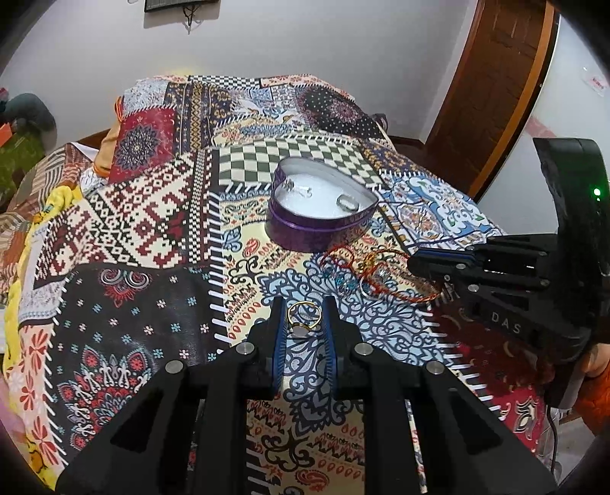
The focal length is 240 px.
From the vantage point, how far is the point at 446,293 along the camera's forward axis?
0.558 feet

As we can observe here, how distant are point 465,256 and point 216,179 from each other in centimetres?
23.4

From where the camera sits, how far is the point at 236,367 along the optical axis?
0.222 feet

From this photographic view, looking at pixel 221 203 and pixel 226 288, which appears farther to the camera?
pixel 221 203

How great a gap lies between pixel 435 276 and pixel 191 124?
0.554 meters

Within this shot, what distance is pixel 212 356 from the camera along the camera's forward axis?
120 millimetres

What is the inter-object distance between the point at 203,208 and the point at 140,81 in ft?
2.040

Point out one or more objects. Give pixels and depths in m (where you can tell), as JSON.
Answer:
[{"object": "patchwork bedspread", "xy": [126, 236], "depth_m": 0.167}, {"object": "purple heart-shaped tin", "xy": [317, 221], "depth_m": 0.163}, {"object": "silver ring", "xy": [348, 202]}]

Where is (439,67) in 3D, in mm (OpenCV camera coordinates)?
(1129, -1506, 1295)

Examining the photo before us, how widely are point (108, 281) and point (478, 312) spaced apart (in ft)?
0.814

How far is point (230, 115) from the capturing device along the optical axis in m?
0.451

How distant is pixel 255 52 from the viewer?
0.966 meters

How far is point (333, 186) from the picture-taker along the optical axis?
22.4cm

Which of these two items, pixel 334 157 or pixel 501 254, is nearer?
pixel 501 254

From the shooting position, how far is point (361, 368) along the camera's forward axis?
0.071 metres

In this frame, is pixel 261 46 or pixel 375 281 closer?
pixel 375 281

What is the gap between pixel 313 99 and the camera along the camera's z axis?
0.615 metres

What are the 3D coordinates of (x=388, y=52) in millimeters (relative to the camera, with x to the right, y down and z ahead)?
(583, -1362, 1151)
